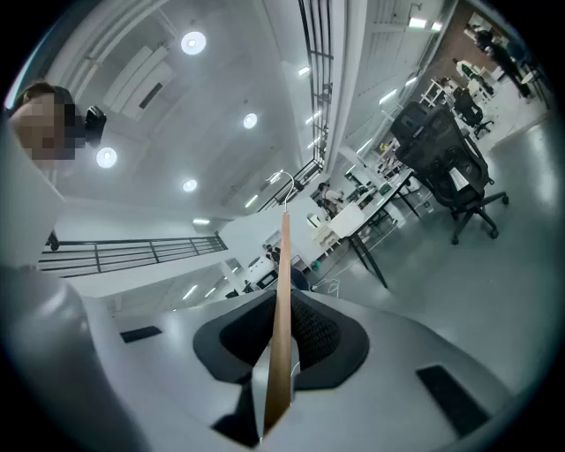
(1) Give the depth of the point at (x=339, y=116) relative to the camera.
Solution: That's 107.0 in.
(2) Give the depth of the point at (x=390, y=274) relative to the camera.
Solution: That's 49.5 in.
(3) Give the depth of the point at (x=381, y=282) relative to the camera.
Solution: That's 49.6 in.
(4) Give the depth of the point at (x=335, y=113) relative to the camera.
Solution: That's 103.4 in.
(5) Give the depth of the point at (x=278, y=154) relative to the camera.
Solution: That's 307.5 in.
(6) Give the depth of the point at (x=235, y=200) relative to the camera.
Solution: That's 340.0 in.
